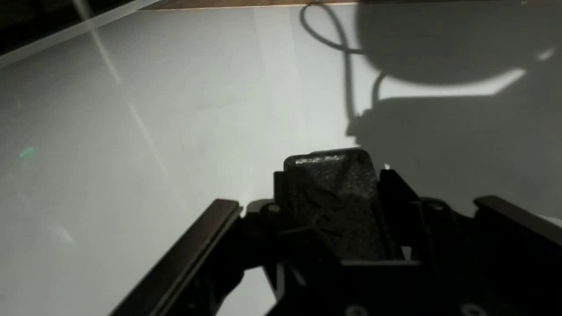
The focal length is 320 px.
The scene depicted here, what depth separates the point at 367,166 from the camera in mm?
168

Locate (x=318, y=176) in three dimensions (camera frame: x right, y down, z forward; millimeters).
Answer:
(20, 9, 166)

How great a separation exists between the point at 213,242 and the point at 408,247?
85mm

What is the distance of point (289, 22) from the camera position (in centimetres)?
50.2

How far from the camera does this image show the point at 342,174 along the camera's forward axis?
166 millimetres

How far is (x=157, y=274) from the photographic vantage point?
8.7 centimetres

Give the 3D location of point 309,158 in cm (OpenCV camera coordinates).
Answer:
(1.6, 0.0, 17.5)

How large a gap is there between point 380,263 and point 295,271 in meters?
0.028

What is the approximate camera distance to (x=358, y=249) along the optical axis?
14.1cm

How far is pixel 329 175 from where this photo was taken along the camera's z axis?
0.545 ft

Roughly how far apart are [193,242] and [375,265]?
0.056 m

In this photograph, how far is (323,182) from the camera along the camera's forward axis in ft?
0.537

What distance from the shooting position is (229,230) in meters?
0.109

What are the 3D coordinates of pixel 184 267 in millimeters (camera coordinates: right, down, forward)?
(-27, 30, 90)

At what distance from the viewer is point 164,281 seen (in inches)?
3.34
